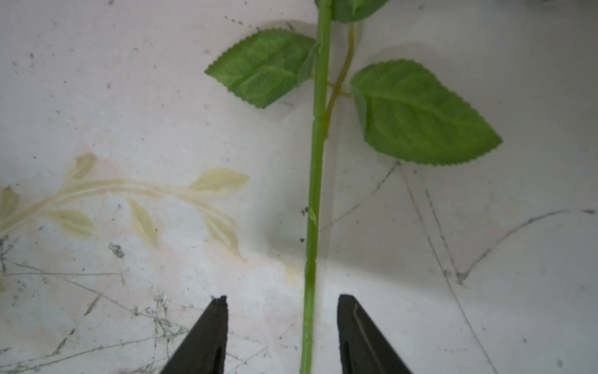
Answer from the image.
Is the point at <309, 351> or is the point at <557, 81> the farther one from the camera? The point at <309, 351>.
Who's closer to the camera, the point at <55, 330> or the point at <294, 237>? The point at <294, 237>.
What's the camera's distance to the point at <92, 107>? 11.3 cm.
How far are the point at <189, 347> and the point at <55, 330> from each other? 14.4 cm.
